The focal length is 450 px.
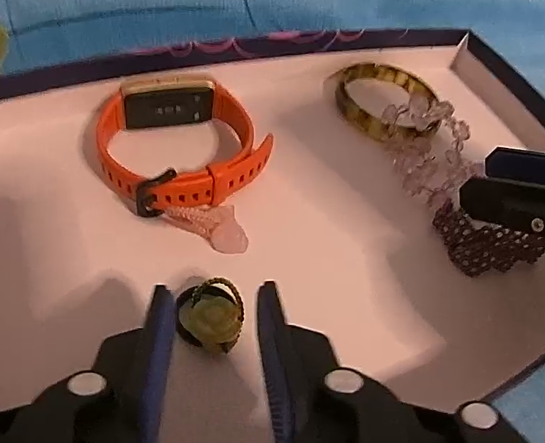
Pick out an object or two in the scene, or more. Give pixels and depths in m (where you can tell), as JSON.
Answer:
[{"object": "green flower ring", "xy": [209, 318]}, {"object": "purple beaded bracelet", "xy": [488, 248]}, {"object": "clear flower-bead bracelet", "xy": [429, 149]}, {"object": "tortoiseshell bangle", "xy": [385, 97]}, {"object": "pink charm", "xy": [213, 226], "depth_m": 0.166}, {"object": "orange watch", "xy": [173, 143], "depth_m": 0.193}]

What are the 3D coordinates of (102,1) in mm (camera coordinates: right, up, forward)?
(-97, 129, 227)

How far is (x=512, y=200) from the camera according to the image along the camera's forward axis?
0.154 meters

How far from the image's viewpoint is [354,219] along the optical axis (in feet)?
0.606

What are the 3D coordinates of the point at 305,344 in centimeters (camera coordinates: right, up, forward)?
(0.7, -2.6, 9.3)

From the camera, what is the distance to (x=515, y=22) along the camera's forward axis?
1.168ft

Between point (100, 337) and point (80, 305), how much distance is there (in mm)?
14

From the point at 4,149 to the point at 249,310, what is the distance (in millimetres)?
128

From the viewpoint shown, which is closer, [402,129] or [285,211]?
[285,211]

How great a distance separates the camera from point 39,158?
175 millimetres

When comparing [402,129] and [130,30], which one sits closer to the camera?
[402,129]

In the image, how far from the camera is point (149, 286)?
0.493ft

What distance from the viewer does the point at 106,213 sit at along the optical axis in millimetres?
165

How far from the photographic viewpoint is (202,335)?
0.135 metres

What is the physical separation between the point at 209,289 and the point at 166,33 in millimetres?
176

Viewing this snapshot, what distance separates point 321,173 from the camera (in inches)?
7.78

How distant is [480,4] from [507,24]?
0.138 ft
